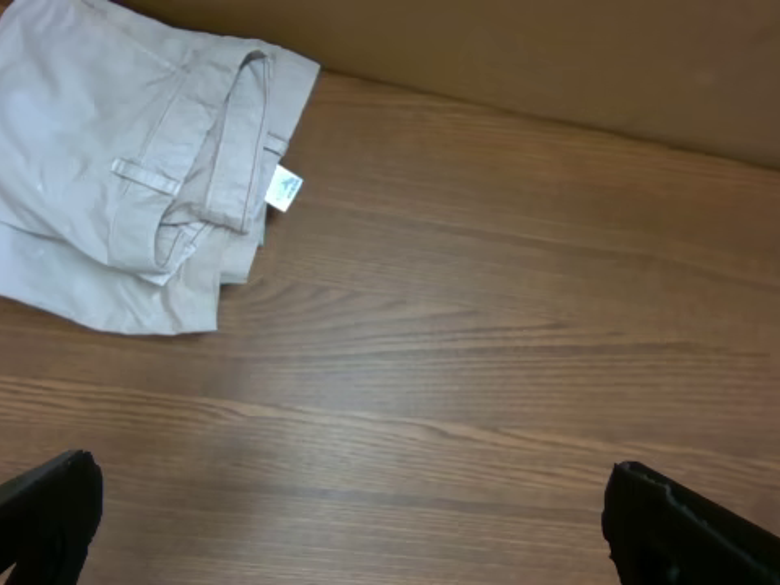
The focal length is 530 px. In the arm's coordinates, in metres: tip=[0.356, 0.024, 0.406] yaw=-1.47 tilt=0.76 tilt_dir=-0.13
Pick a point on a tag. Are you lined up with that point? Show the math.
Tag: pixel (283, 187)
Spot straight below the gripper: (256, 450)
Error right in the picture ≈ 0.009 m
Error up in the picture ≈ 0.236 m
Picture right, in the arm's axes = (cos(yaw), sin(yaw)) = (cos(-1.47), sin(-1.47)) = (0.101, -0.995)
Picture up, in the arm's axes = (-sin(yaw), cos(yaw)) = (0.995, 0.101)
Move = error right · picture right + error up · picture up = 0.009 · (0.101, -0.995) + 0.236 · (0.995, 0.101) = (0.236, 0.015) m
New position = tip + move = (0.356, 0.024) + (0.236, 0.015) = (0.592, 0.039) m
Distance to move = √(0.236² + 0.015²) = 0.236 m
Lined up (within 0.02 m)? 0.236 ≥ 0.02, so no
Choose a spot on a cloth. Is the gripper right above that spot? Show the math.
Cloth: pixel (99, 161)
Spot straight below the gripper: (256, 450)
Error right in the picture ≈ -0.142 m
Error up in the picture ≈ 0.222 m
Picture right, in the arm's axes = (cos(yaw), sin(yaw)) = (cos(-1.47), sin(-1.47)) = (0.101, -0.995)
Picture up, in the arm's axes = (-sin(yaw), cos(yaw)) = (0.995, 0.101)
Move = error right · picture right + error up · picture up = -0.142 · (0.101, -0.995) + 0.222 · (0.995, 0.101) = (0.207, 0.164) m
New position = tip + move = (0.356, 0.024) + (0.207, 0.164) = (0.563, 0.188) m
Distance to move = √(0.207² + 0.164²) = 0.264 m
Lined up (within 0.02 m)? 0.264 ≥ 0.02, so no
